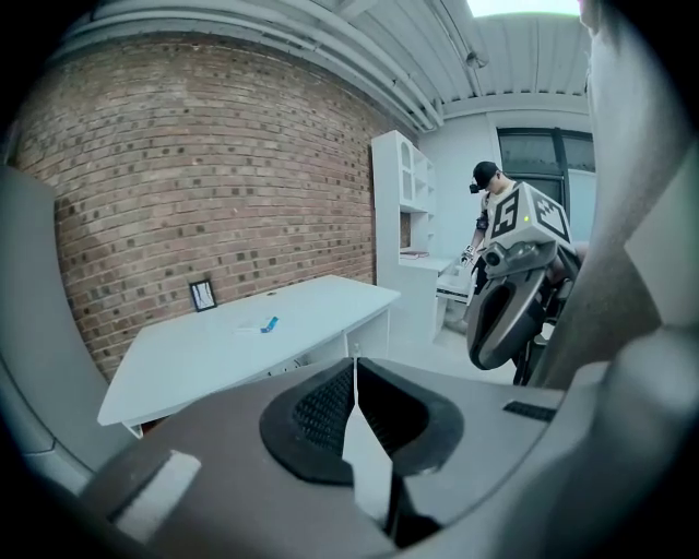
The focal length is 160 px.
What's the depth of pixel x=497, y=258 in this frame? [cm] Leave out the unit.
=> 15.4
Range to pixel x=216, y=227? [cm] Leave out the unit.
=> 69.5
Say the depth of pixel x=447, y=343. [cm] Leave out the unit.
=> 143.5
